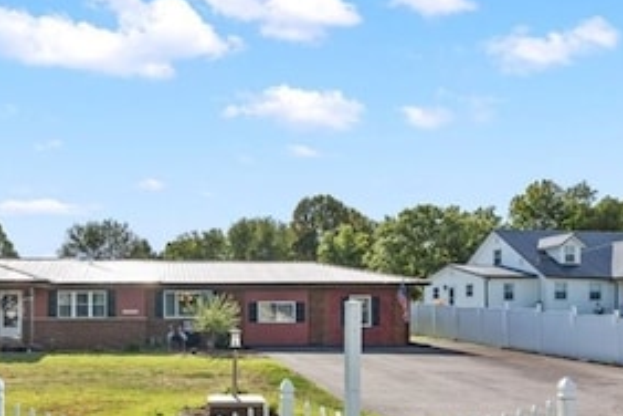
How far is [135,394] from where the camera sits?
45.6ft

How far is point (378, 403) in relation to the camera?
538 inches

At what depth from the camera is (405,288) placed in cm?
2913

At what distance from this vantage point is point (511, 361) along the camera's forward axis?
76.0ft

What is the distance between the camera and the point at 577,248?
41.1 metres

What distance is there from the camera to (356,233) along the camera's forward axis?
5869 centimetres

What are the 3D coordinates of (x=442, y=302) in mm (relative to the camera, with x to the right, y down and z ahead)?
(6959, 5366, 42092)

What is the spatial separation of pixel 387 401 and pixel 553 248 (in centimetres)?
2891

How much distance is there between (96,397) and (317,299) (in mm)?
15277

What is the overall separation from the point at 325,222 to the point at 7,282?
51903 millimetres

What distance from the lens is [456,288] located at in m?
40.7

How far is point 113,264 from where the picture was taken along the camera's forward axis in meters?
30.0

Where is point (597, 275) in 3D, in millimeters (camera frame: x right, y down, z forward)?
(13896, 3684, 40135)

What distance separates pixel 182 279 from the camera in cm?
2688

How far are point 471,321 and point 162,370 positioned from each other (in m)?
16.7

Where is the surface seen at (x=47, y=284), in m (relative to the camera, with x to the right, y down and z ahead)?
(-9.40, 2.67, 24.63)
